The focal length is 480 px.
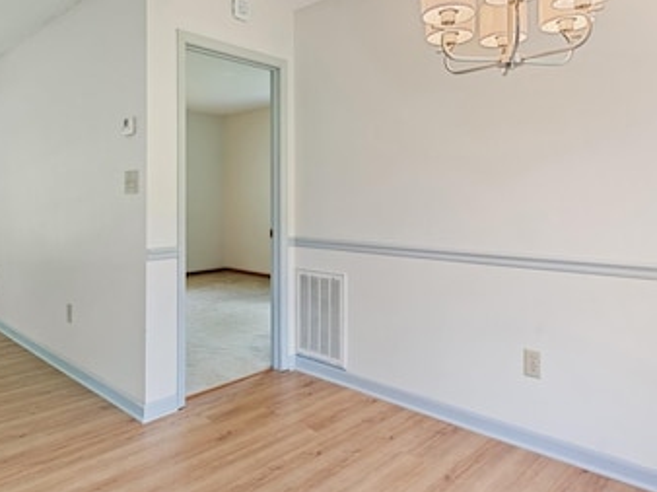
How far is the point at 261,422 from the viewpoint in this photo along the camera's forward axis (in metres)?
2.72

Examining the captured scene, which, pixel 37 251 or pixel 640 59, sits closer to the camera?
pixel 640 59

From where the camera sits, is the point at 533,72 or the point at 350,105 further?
the point at 350,105

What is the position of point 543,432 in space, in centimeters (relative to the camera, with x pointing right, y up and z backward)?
(101, -85, -243)

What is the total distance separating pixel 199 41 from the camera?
2705mm

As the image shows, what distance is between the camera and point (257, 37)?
3016mm

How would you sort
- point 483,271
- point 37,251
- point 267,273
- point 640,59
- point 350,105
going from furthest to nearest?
point 267,273
point 37,251
point 350,105
point 483,271
point 640,59

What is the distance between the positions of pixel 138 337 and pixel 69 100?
1.77 metres

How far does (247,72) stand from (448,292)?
3.42 meters

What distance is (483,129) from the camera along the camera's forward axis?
95.7 inches

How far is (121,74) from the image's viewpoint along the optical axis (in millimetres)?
2674

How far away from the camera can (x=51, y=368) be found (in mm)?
3524

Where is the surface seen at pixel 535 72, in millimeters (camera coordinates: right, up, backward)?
(985, 840, -2229)

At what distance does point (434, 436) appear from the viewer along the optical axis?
2.61 m

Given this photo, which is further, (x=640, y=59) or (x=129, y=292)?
(x=129, y=292)

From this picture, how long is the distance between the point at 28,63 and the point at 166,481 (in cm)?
345

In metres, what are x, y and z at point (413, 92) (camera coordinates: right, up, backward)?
(0.48, 0.90, -2.68)

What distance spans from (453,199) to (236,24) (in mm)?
1745

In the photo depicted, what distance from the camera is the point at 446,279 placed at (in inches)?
105

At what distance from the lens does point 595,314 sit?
7.25 feet

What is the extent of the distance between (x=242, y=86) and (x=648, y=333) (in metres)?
4.83

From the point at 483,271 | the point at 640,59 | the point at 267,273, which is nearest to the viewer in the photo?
the point at 640,59

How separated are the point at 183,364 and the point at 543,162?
2220 millimetres
